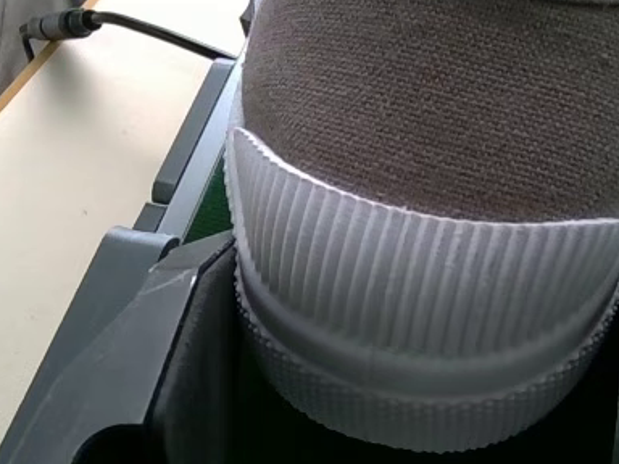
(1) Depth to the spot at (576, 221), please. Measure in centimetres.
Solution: 6.8
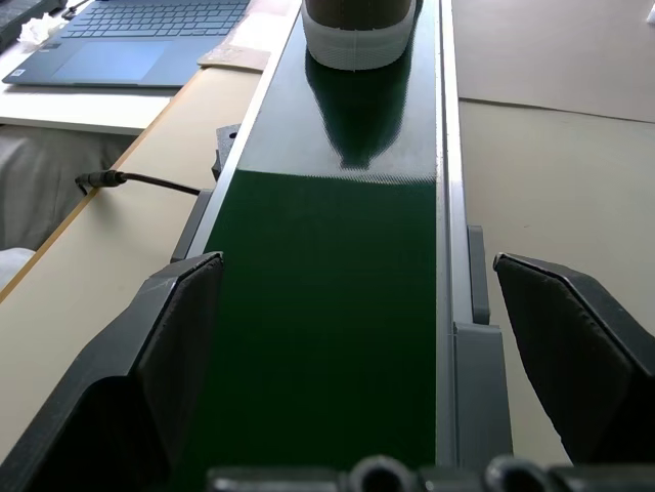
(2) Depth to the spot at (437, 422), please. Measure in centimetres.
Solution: 10.8
